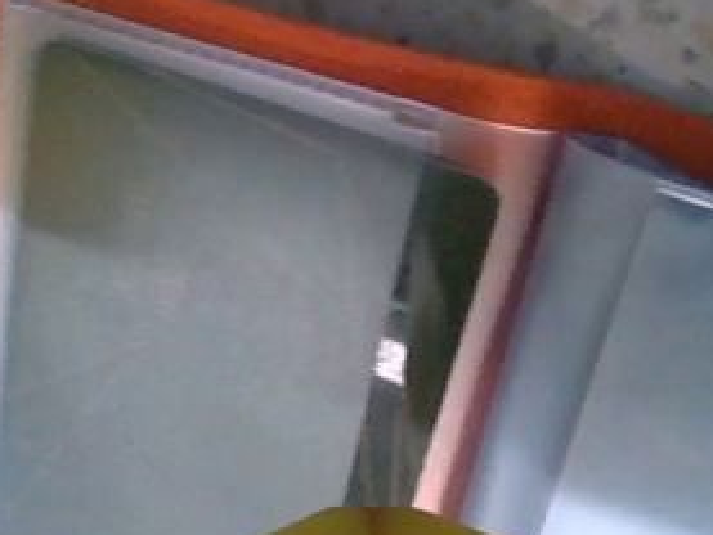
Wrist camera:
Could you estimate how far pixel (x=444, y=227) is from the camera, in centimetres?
Looking through the camera, pixel (x=444, y=227) is about 10.9 centimetres away.
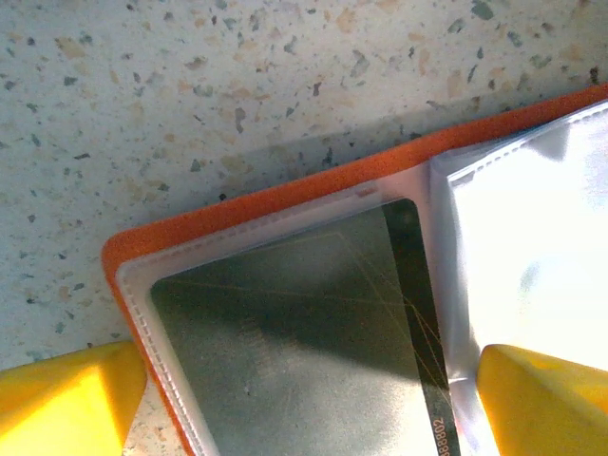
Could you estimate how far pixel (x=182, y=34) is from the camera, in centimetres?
Looking through the camera, pixel (x=182, y=34) is about 7.3 centimetres away.
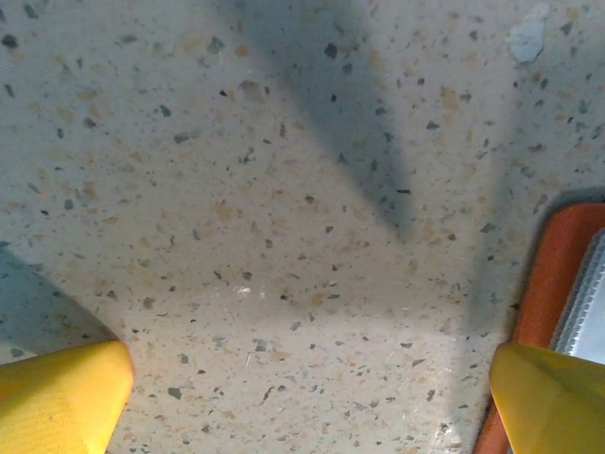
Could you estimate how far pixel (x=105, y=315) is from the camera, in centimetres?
Looking through the camera, pixel (x=105, y=315) is about 8.7 centimetres away.
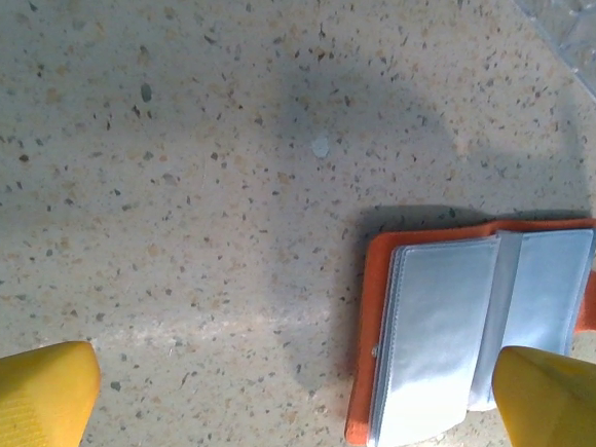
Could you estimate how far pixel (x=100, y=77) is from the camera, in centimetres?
Looking through the camera, pixel (x=100, y=77) is about 11.9 centimetres away.
